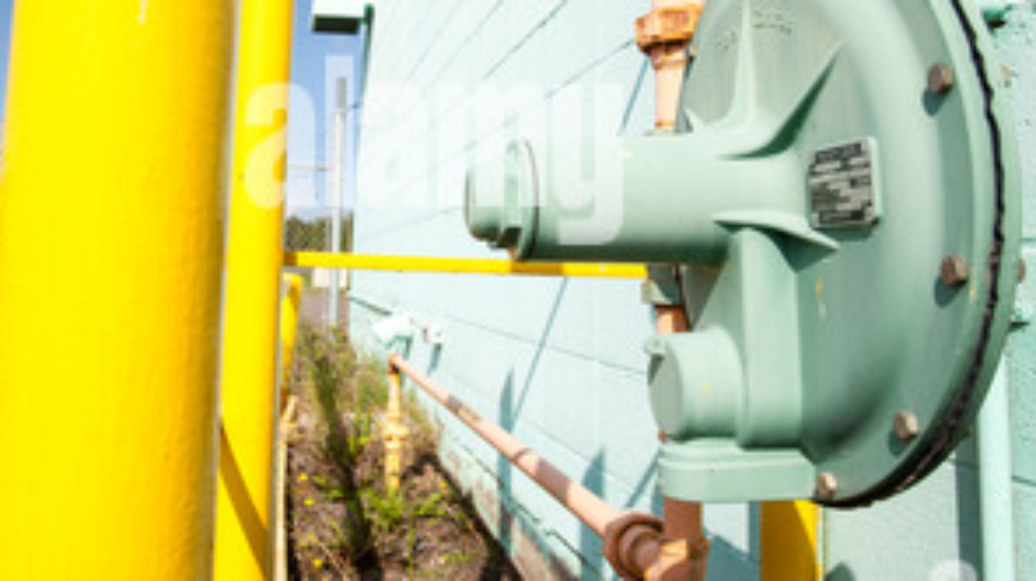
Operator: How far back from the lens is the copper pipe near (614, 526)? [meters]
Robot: Looks like 1.660 m.
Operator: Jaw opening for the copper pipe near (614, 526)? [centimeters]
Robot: Roughly 4.3 cm.
